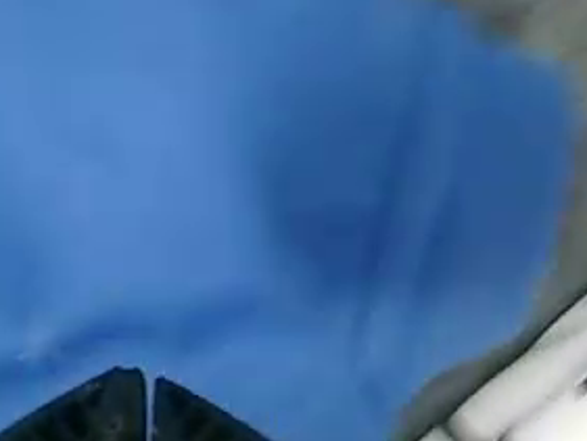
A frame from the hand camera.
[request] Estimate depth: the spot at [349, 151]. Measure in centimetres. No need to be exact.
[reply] I'd say 16 cm.
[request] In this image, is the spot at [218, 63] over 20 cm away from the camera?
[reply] no
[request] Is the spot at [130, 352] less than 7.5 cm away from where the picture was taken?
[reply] no
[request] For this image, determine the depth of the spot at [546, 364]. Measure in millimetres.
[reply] It's about 167 mm away.
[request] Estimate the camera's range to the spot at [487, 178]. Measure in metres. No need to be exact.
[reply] 0.17 m from the camera.
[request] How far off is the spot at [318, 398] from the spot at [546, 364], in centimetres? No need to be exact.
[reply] They're about 4 cm apart.
